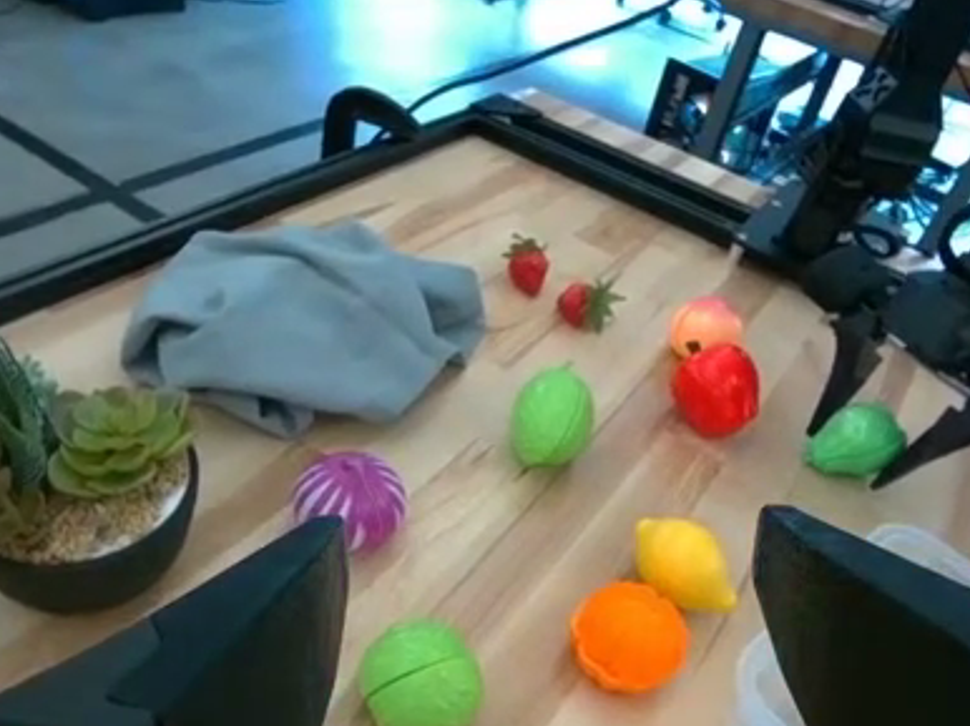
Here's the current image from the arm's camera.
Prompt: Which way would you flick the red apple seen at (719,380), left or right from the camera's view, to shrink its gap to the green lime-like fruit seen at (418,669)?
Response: left

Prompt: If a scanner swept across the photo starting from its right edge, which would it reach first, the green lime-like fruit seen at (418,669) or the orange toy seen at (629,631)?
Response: the orange toy

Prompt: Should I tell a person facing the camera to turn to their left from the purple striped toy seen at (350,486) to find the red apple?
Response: yes

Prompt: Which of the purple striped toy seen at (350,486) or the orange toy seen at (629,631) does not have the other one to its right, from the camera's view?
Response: the orange toy

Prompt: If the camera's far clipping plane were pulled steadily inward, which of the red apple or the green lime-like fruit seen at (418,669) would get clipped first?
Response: the red apple

